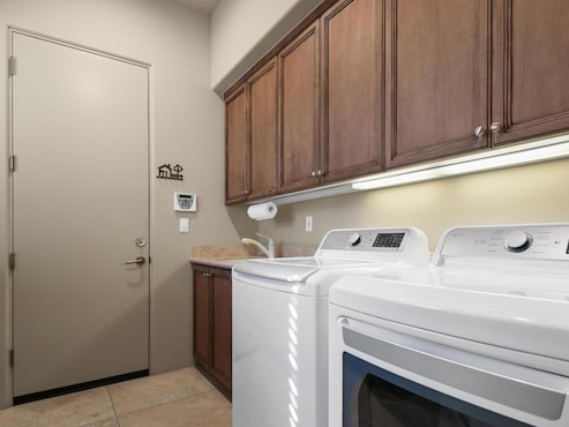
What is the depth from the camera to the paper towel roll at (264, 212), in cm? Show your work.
Edge pixels: (247, 214), (277, 208)
Physical size across the view ~ 23.1 cm
Size in pixels = sqrt((277 - 247)**2 + (214 - 208)**2) = 31 px
Focal length ~ 340 px
Distance from the camera = focal length * physical size / size in pixels = 340 * 23.1 / 31 = 253.4 cm
